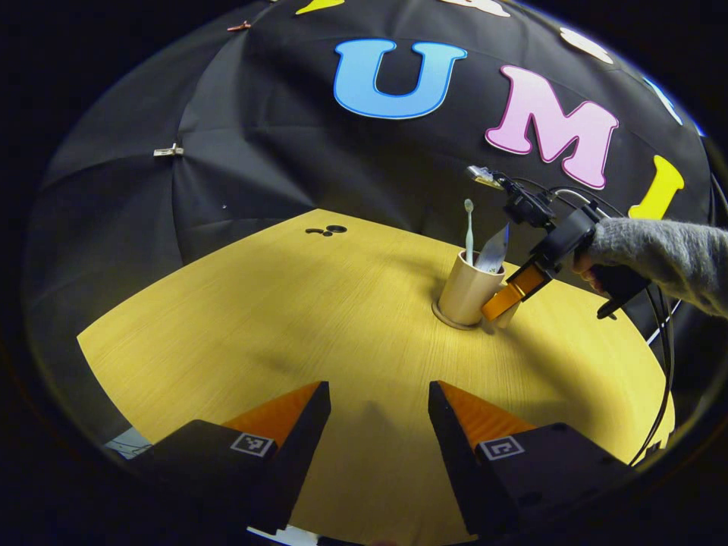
the desk at pixel (293, 303) ↔ the cup at pixel (466, 290) distance (meters) = 0.243
more distant of point (359, 344) / the desk at pixel (293, 303) = desk at pixel (293, 303)
the toothpaste at pixel (493, 250) depth (from camera) (meters) = 0.301
farthest of point (371, 209) and the cup at pixel (466, 290) = point (371, 209)
